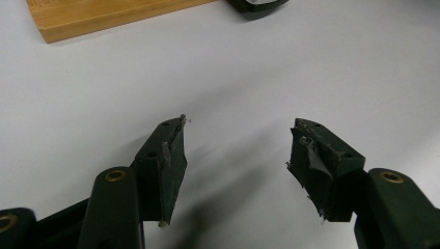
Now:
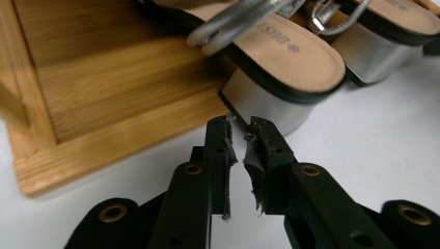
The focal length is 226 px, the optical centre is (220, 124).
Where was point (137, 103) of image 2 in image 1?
out of view
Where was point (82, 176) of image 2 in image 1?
[91, 31]
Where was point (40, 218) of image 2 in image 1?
[57, 58]
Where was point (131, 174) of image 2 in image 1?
[134, 35]
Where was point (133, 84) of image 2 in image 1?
out of view
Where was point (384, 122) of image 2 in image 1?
[366, 17]
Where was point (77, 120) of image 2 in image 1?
out of view
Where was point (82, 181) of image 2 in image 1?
[91, 36]
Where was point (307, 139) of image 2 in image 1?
[294, 23]
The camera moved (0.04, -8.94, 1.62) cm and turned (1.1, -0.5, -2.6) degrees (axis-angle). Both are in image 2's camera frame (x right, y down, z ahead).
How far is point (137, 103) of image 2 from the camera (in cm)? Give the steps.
Match in image 1: out of view, so can't triangulate
Depth by eye: about 15.1 cm
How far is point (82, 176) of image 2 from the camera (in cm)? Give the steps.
Match in image 1: (91, 31)
Lens distortion: small
Without the rotation = (91, 31) rotated by (-1.1, 0.5, 2.6) degrees = (99, 31)
Shift in y = 31 - 176 = -145 px
Pixels from centre = 31 - 124 = -93 px
Depth = (focal length * move down - pixels from centre * move ahead) / shift = (226 * (-8.94) - (-93) * 1.62) / (-145) = (-2020.44 - (-150.66)) / (-145) = -1869.78 / (-145) = 12.9 cm
